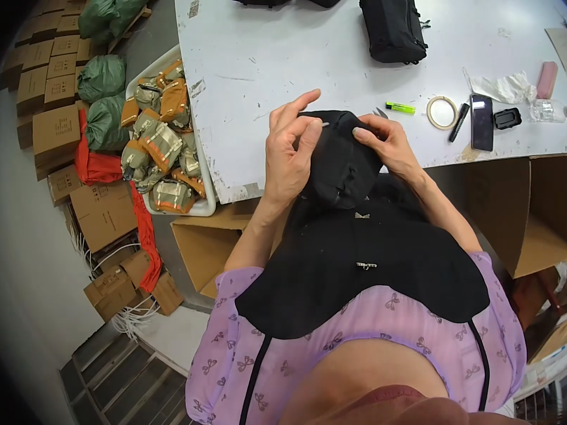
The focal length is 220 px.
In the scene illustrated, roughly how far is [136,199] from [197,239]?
204.1cm

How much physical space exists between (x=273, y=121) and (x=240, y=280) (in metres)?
0.235

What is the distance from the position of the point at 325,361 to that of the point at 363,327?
0.142ft

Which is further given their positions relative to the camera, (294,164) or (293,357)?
(294,164)

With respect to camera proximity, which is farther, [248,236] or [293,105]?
[248,236]

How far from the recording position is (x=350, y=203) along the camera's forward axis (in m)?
0.325

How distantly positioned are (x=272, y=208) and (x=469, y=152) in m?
0.576

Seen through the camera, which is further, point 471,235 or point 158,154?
point 158,154

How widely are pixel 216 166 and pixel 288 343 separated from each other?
73.1cm

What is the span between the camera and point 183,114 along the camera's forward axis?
2.627 ft

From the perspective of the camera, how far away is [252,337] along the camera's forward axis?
0.182 metres

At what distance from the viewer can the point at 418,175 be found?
0.902 feet

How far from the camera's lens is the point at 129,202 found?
2569 mm

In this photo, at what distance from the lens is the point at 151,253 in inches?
109.86

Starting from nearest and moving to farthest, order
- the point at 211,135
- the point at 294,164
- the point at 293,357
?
the point at 293,357 < the point at 294,164 < the point at 211,135

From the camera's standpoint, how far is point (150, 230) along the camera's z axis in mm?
2602

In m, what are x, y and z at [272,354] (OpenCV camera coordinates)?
(-0.012, 0.127, 0.165)

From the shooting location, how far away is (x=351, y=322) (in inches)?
6.46

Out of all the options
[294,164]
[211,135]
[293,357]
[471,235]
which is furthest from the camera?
[211,135]

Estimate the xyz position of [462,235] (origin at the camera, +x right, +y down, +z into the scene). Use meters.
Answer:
(0.293, 0.038, 0.267)

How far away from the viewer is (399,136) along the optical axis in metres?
0.271

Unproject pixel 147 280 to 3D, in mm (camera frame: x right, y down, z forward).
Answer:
(-2066, 1014, 2697)

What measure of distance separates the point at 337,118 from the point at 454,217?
0.244m
